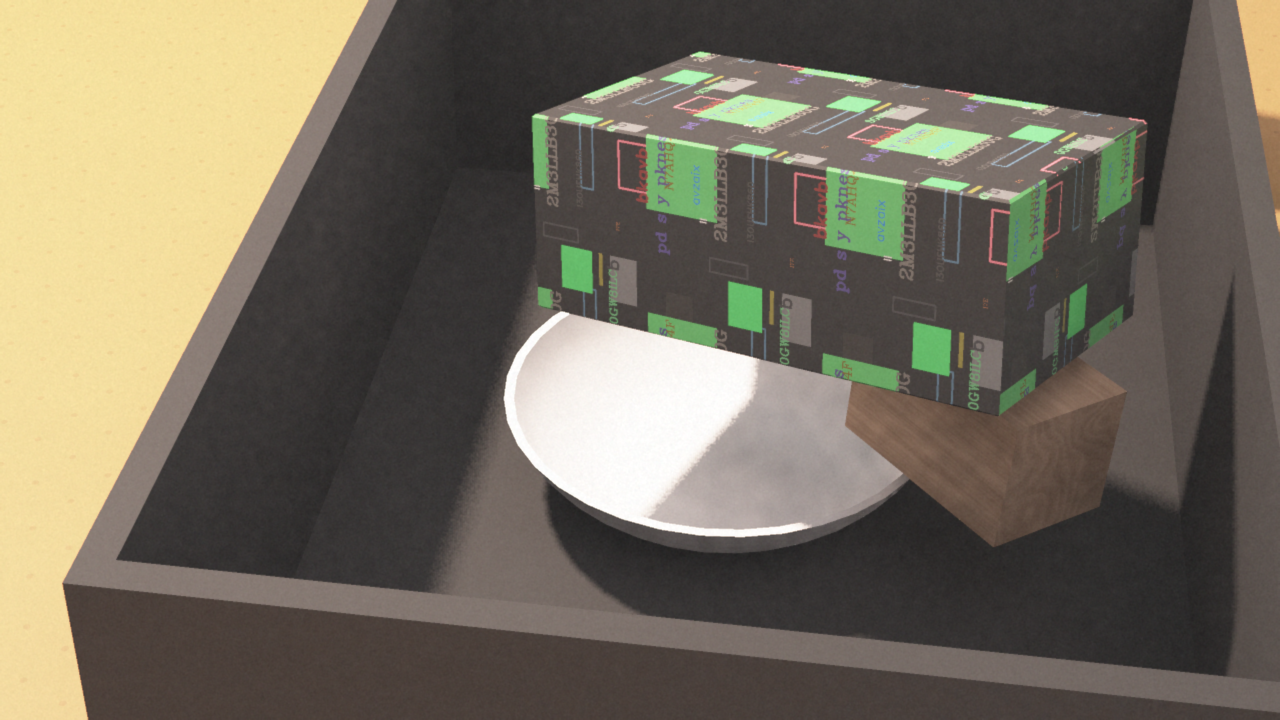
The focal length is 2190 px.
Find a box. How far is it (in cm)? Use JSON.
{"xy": [842, 224], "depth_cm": 61.0}
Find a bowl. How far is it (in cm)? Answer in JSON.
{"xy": [690, 439], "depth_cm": 74.6}
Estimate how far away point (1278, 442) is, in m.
0.566
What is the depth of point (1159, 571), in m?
0.700
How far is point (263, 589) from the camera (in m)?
0.514
